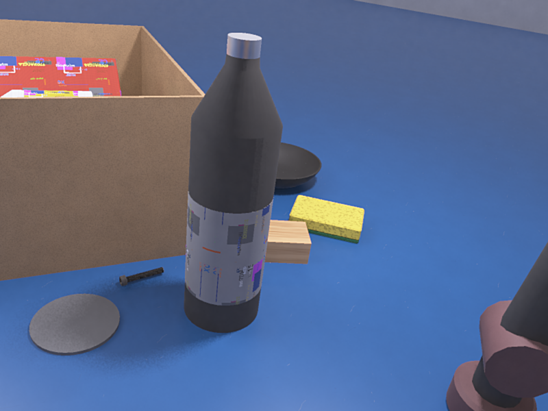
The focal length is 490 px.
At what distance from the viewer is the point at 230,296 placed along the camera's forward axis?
20.52 inches

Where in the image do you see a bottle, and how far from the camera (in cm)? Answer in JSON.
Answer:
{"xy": [231, 191], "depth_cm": 45.8}

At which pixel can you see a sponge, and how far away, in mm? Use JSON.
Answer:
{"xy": [329, 218], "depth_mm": 746}

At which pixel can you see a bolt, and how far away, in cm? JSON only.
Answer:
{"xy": [139, 276], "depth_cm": 60.1}

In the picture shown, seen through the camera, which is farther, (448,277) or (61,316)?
(448,277)

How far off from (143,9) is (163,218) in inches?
78.65

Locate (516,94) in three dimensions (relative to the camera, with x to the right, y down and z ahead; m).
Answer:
(0.852, -0.392, 1.723)

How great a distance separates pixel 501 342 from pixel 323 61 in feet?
5.00

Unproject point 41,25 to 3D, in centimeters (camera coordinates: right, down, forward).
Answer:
(-38.4, -29.7, 80.9)

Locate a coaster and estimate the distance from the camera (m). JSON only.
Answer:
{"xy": [74, 324], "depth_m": 0.525}

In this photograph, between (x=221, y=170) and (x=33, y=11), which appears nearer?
(x=221, y=170)

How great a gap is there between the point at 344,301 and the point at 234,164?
10.48 inches

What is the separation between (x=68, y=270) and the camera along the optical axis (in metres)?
0.60

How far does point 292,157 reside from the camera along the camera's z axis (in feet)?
3.10

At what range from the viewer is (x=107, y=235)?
60.2 centimetres

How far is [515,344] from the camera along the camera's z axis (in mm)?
415

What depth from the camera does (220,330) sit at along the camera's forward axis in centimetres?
54.3

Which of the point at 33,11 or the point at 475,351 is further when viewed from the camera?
the point at 33,11

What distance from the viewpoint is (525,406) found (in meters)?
0.46

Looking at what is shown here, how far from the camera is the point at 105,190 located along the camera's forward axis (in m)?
0.57

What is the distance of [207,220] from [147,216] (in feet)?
0.53
